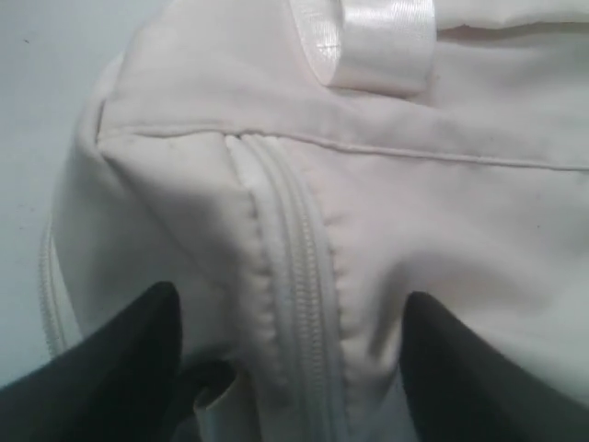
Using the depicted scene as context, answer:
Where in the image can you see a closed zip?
[304, 304]

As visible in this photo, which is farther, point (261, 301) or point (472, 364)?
point (261, 301)

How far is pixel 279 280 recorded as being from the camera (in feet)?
0.34

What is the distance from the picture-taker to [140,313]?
3.81 inches

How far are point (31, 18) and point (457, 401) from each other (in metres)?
0.28

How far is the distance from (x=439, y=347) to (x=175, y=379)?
65 millimetres

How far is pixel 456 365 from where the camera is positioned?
0.09m

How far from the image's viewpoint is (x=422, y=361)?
0.10m

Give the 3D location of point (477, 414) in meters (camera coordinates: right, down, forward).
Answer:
(0.031, 0.036, 0.077)

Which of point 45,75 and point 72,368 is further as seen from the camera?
point 45,75

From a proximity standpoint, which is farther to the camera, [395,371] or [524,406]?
[395,371]

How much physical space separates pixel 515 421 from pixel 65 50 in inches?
10.89

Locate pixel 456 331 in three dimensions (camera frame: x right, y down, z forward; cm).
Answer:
(3.4, 2.7, 9.5)

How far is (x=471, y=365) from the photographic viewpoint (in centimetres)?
8.3

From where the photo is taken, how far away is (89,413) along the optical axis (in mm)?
68

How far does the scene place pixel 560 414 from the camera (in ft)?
0.22

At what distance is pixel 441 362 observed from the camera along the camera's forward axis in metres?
0.09
